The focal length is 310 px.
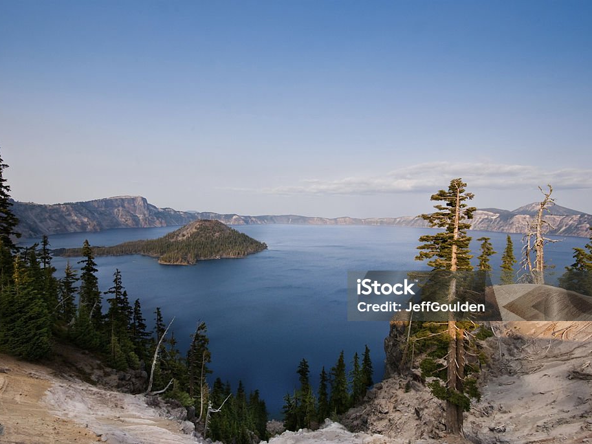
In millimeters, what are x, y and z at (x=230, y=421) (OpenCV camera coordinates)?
(-8803, 26315, 40454)

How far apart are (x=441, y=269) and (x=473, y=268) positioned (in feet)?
6.32

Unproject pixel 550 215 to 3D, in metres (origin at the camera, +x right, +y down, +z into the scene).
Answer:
(24.39, -0.65, 30.83)

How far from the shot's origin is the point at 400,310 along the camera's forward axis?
49.0 m

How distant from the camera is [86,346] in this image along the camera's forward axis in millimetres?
31687

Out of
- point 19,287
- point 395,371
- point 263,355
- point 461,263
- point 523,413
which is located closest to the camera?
point 461,263

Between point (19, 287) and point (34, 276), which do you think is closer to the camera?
point (19, 287)

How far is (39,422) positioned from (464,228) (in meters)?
21.1

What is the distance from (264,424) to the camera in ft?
165

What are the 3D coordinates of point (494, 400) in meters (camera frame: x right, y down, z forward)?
(13.25, 11.99, 21.29)

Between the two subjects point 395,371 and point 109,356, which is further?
point 395,371

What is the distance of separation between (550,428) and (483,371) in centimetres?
1134

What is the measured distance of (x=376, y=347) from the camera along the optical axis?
243ft

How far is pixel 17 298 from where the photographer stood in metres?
23.3

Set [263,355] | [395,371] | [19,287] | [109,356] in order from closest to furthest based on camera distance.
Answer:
[19,287] → [109,356] → [395,371] → [263,355]

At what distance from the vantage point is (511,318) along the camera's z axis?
31.1m

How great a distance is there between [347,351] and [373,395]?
128 ft

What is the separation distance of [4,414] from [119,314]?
2990 cm

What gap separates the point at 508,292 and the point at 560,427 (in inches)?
784

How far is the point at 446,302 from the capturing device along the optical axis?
50.6 ft

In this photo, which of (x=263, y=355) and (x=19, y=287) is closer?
(x=19, y=287)

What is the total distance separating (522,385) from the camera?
2178 cm

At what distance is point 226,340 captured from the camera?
256 ft
